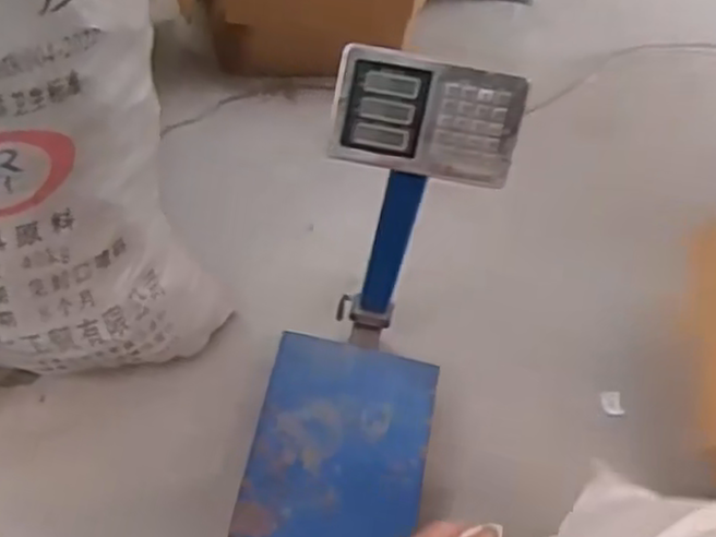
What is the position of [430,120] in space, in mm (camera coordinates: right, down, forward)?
(92, -192, 1056)

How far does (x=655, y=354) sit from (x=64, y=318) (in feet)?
3.591

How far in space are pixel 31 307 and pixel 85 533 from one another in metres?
0.436

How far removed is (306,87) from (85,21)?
1109mm

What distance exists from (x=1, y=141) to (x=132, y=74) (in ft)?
0.701

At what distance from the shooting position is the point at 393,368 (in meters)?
1.460

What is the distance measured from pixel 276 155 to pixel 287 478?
0.739 metres

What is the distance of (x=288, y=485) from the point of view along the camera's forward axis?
1.323 m

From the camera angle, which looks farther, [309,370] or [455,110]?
[309,370]

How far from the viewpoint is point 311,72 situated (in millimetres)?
1912

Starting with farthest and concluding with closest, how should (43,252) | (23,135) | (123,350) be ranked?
(123,350)
(43,252)
(23,135)

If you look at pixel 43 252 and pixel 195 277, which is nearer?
pixel 43 252

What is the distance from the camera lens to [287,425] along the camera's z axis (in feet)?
4.499

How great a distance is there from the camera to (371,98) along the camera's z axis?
105.0cm

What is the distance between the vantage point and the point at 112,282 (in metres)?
1.241

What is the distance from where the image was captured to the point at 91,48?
1010 millimetres

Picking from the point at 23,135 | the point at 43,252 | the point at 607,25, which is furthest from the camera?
the point at 607,25

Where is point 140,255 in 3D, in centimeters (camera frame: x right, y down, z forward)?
(-36.0, -2.1, 128.0)

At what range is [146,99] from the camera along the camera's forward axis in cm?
117.8

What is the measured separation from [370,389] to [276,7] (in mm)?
877

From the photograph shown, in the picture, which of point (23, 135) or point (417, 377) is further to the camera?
point (417, 377)

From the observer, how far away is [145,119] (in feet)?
3.925

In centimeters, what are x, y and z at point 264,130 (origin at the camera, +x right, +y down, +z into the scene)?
(-21.5, -31.6, 181.2)
